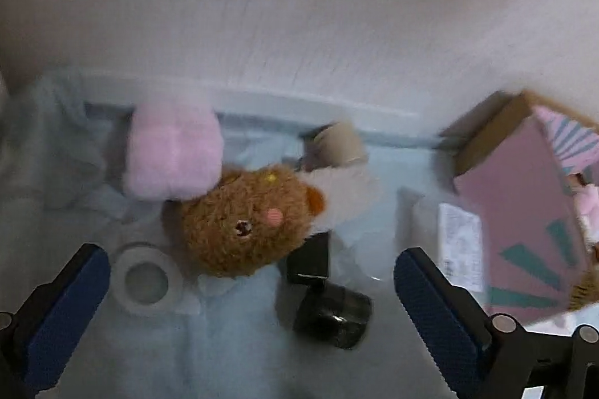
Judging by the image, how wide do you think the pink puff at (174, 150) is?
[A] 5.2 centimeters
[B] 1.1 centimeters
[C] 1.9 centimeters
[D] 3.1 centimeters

A

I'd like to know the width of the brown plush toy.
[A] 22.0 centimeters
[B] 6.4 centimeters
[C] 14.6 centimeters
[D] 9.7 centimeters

B

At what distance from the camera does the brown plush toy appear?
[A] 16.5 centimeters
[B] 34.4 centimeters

A

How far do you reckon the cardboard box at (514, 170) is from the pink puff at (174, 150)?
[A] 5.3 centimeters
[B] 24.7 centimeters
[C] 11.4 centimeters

B

